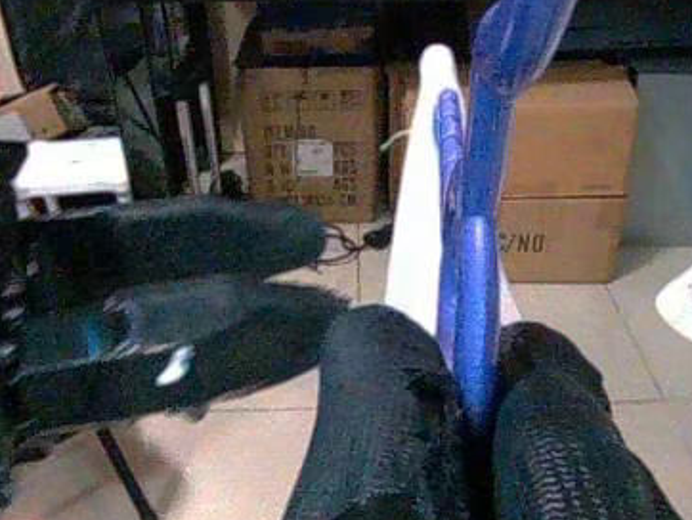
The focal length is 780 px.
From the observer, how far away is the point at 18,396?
0.158 m

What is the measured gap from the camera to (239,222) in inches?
7.63

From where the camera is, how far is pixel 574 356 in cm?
8.8

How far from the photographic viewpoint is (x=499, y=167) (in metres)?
0.078

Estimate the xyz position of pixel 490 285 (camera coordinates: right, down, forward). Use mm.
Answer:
(15, 3, 80)

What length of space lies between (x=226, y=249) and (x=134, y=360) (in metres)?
0.051

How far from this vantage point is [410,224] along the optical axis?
0.556ft

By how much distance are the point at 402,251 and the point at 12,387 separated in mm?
86

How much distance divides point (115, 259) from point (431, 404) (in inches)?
5.15

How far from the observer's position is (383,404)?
0.071m

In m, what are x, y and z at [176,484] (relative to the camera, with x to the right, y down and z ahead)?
(-0.247, 0.332, 1.140)

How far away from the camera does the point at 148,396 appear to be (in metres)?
0.152

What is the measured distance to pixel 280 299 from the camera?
16.0cm

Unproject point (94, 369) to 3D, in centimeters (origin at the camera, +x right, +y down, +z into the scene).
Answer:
(-4.8, 2.1, 14.9)

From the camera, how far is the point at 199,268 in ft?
0.635
